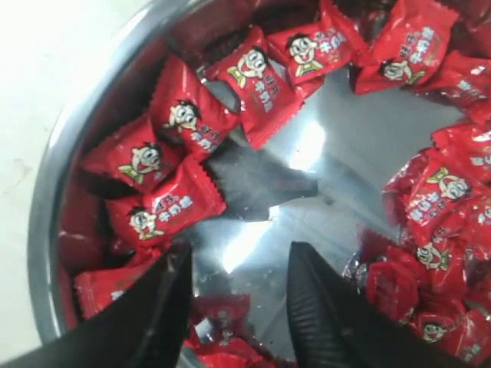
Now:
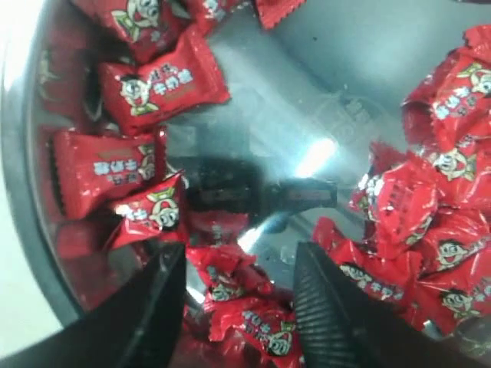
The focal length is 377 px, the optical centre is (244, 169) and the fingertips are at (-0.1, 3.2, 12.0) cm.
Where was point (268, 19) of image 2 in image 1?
[255, 143]
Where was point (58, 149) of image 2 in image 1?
[80, 288]
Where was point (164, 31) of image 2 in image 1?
[165, 168]
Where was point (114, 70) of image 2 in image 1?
[122, 206]
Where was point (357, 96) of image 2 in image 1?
[343, 194]
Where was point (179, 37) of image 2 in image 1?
[178, 167]
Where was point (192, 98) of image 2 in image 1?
[193, 217]
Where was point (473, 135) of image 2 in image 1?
[445, 227]
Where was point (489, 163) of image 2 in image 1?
[460, 255]
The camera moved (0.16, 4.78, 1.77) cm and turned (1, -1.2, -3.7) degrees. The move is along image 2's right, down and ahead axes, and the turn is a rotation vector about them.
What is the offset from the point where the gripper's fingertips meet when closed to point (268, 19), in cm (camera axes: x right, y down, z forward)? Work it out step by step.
Same point in image 1: (255, 143)
Lens distortion: small
Without the rotation = (255, 143) rotated by (-1, 1.2, 3.7) degrees = (264, 151)
Disparity in y = 151 − 19 = 132 px
Pixels from centre = 151 − 169 = -18 px
Depth = (focal length × move down − pixels from centre × move ahead) / disparity = (377 × 4.78 − (-18) × 1.77) / 132 = (1802.06 − (-31.86)) / 132 = 1833.92 / 132 = 13.9 cm
Right of the camera = (x − centre x) × depth / focal length = (268 − 244) × 13.9 / 377 = 0.9 cm
Down from the camera = (y − centre y) × depth / focal length = (19 − 169) × 13.9 / 377 = -5.5 cm
Offset = (right, down, depth) − fingertips = (0.9, -5.5, 13.9) − (-0.1, 3.2, 12.0) = (1.0, -8.7, 1.9) cm
Between the fingers? no
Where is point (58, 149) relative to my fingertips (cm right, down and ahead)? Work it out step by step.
Same point in image 1: (80, 288)
Lens distortion: small
Without the rotation = (80, 288) rotated by (-1, 1.2, 3.7) degrees = (81, 284)
Disparity in y = 284 − 149 = 135 px
Pixels from centre = 284 − 169 = 115 px
Depth = (focal length × move down − pixels from centre × move ahead) / disparity = (377 × 4.78 − 115 × 1.77) / 135 = (1802.06 − 203.55) / 135 = 1598.51 / 135 = 11.8 cm
Right of the camera = (x − centre x) × depth / focal length = (58 − 244) × 11.8 / 377 = -5.8 cm
Down from the camera = (y − centre y) × depth / focal length = (149 − 169) × 11.8 / 377 = -0.6 cm
Offset = (right, down, depth) − fingertips = (-5.8, -0.6, 11.8) − (-0.1, 3.2, 12.0) = (-5.7, -3.8, -0.2) cm
Between the fingers? no
